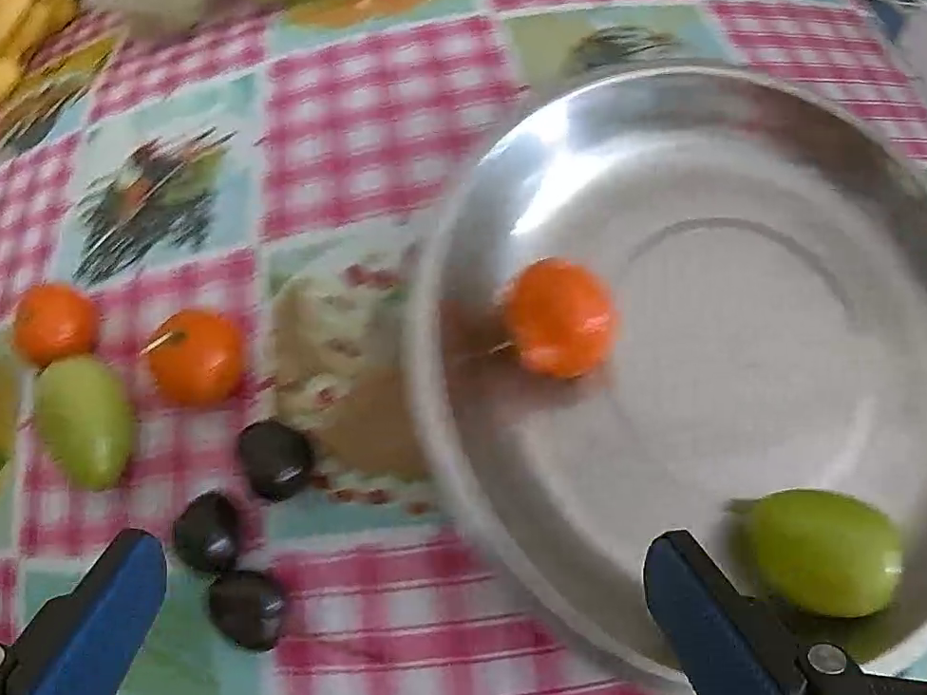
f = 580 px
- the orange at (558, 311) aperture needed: 3 centimetres
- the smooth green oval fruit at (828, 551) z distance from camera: 12 centimetres
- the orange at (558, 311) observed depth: 16 centimetres
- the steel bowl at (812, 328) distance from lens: 18 centimetres
